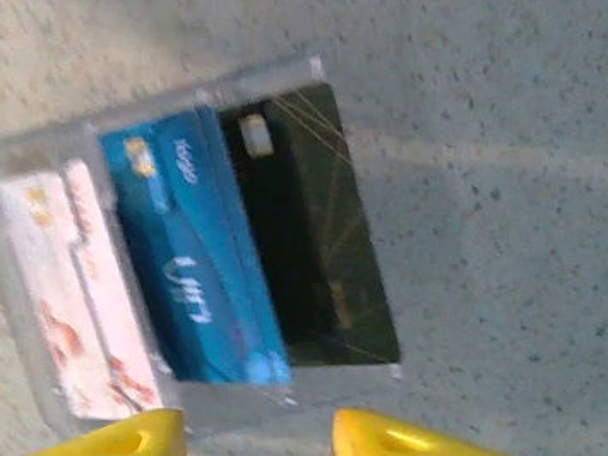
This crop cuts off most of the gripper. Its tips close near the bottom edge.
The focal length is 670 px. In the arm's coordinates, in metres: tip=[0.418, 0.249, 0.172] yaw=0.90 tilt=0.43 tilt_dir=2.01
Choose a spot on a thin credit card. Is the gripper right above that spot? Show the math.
Thin credit card: at (180, 203)
Where the gripper would land: (182, 278)
Offset right in the picture ≈ 0.001 m
Offset up in the picture ≈ 0.023 m
Picture right, in the arm's axes = (cos(yaw), sin(yaw)) = (cos(0.90), sin(0.90)) = (0.622, 0.783)
Picture up, in the arm's axes = (-sin(yaw), cos(yaw)) = (-0.783, 0.622)
Move = offset right × picture right + offset up × picture up = 0.001 × (0.622, 0.783) + 0.023 × (-0.783, 0.622) = (-0.017, 0.015) m
Target = tip + move = (0.418, 0.249) + (-0.017, 0.015) = (0.401, 0.264) m
Length of the move = √((-0.017)² + 0.015²) = 0.023 m
Lined up (within 0.02 m)? 0.023 ≥ 0.02, so no
